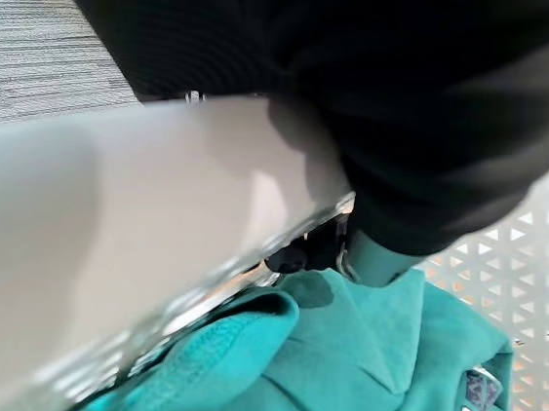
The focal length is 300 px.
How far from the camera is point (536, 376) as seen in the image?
172mm

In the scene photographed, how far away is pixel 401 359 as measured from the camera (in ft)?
0.435

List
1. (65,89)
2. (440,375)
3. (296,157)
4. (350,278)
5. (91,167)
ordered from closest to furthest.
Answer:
(91,167), (296,157), (350,278), (440,375), (65,89)

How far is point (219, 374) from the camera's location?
0.336 ft

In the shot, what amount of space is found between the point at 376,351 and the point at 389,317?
21mm

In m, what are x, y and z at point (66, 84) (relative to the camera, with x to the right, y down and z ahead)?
(-0.422, -0.246, 0.624)

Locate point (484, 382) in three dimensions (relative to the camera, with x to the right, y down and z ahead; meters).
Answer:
(0.105, 0.089, 0.150)

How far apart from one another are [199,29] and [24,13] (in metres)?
0.834

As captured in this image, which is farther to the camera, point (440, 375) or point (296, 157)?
point (440, 375)

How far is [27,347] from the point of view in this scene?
38 mm

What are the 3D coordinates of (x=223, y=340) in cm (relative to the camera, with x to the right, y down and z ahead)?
(-1.8, 4.7, 10.4)

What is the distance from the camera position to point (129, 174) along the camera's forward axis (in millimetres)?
47

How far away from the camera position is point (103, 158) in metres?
0.046

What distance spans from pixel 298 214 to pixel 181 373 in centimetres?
7.3

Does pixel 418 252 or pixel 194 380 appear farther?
pixel 194 380

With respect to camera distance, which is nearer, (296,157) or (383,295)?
(296,157)

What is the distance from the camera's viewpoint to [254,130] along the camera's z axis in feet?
0.201

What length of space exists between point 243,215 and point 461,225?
43 mm

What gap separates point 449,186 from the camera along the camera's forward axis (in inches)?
2.17

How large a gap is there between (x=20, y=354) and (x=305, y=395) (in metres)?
0.099

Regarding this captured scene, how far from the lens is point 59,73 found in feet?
2.043

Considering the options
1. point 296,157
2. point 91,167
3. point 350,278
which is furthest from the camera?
point 350,278

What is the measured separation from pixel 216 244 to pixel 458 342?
0.511 feet
